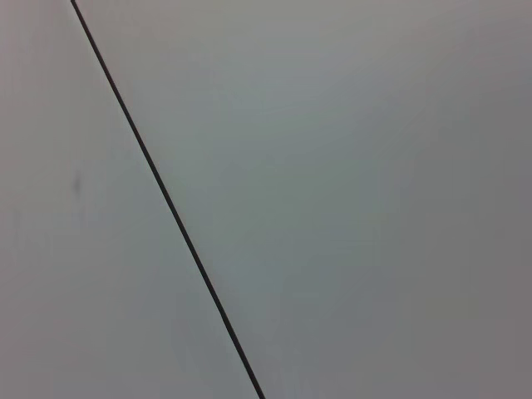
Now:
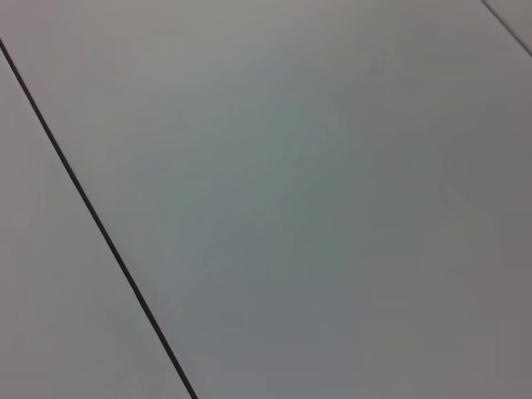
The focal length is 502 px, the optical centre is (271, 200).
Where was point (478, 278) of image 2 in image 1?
out of view
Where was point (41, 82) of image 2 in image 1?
[140, 103]
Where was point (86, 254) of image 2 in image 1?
[177, 276]
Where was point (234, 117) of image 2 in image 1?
[327, 142]
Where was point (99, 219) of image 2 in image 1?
[190, 240]
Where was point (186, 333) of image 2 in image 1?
[273, 365]
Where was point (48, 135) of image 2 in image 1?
[145, 155]
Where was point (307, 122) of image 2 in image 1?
[403, 149]
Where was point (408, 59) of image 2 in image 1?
[515, 84]
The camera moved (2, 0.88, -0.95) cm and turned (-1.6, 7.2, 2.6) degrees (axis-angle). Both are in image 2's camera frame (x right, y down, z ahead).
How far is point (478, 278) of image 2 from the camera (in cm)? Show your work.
Same point in image 1: out of view, so can't triangulate
Depth by eye ≈ 35.4 cm
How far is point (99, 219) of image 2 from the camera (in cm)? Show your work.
Same point in image 1: (190, 240)
Lens distortion: small
Corrected for the turn = (190, 240) rotated by (1.6, -7.2, -2.6) degrees = (125, 232)
Disparity in x = 125 - 99 = 26 px
Pixels from centre = 125 - 271 = -146 px
Depth = (focal length · move right - pixels from centre · move ahead) / disparity = (502 · 2 - (-146) · (-0.95)) / 26 = (1004 - 138.7) / 26 = 865.3 / 26 = 33.3 cm
